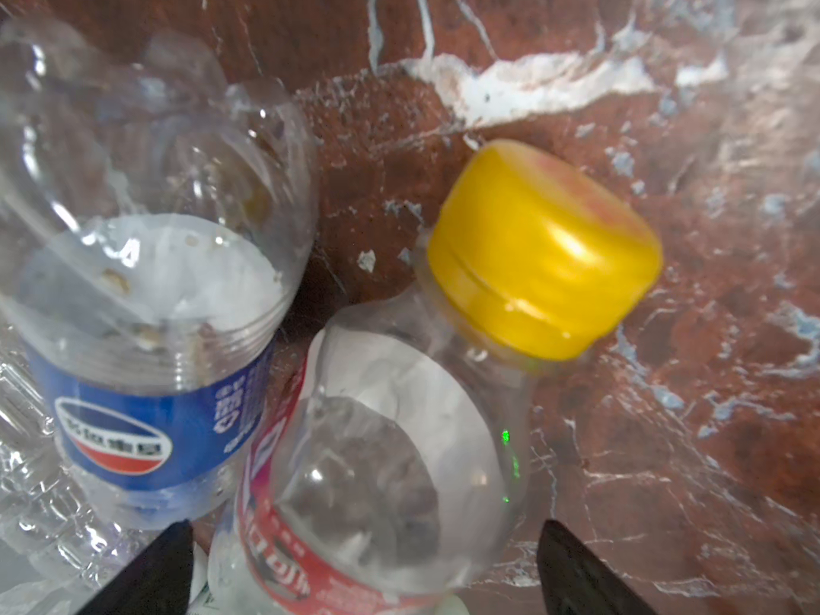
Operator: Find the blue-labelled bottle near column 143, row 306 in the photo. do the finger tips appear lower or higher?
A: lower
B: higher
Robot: A
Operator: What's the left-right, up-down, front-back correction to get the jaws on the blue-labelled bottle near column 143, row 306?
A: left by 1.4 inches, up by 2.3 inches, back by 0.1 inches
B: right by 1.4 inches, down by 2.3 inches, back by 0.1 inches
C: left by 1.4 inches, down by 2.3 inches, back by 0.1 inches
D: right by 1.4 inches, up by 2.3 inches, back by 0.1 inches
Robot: A
